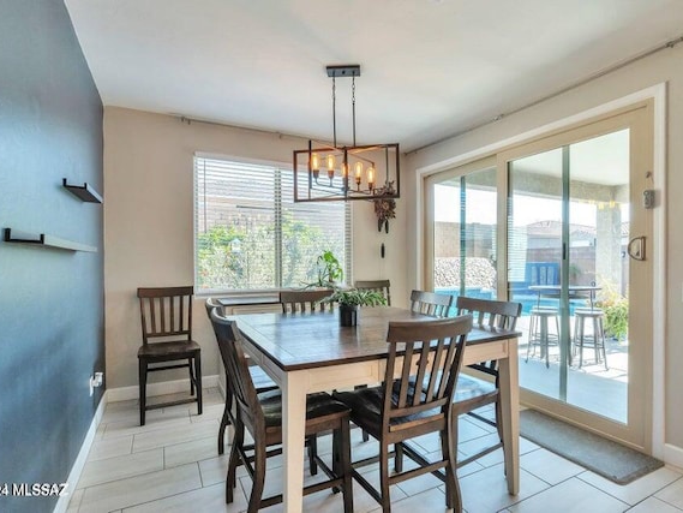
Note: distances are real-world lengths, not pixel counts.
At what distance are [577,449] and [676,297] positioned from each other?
1.17 m

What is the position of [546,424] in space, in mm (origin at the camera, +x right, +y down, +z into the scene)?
(1605, 1314, 2842)

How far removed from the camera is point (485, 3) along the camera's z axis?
1963 millimetres

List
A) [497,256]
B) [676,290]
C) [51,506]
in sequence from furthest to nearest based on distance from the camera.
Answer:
[497,256] > [676,290] > [51,506]

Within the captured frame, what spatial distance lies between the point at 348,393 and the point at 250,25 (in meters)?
2.21

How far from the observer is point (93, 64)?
8.64 feet

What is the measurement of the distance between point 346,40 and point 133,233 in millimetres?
2544

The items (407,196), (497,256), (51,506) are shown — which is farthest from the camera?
(407,196)

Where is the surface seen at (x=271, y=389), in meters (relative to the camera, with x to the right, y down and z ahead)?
(-0.42, 0.81, 2.25)

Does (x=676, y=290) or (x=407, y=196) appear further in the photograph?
(x=407, y=196)

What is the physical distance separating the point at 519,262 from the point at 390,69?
6.73 ft

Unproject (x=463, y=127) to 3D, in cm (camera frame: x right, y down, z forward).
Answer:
(129, -135, 383)

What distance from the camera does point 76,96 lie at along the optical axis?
228 cm

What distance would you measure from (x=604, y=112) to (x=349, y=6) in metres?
2.00

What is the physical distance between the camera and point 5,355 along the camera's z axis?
124cm

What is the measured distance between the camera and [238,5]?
2015 millimetres

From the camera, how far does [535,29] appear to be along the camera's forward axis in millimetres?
2177

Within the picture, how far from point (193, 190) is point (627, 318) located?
3.84m

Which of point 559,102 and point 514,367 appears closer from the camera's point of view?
point 514,367

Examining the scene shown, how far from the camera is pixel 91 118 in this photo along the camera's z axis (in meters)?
2.80

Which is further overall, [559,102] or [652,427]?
[559,102]

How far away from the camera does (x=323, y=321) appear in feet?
8.20

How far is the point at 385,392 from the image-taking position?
1581 millimetres
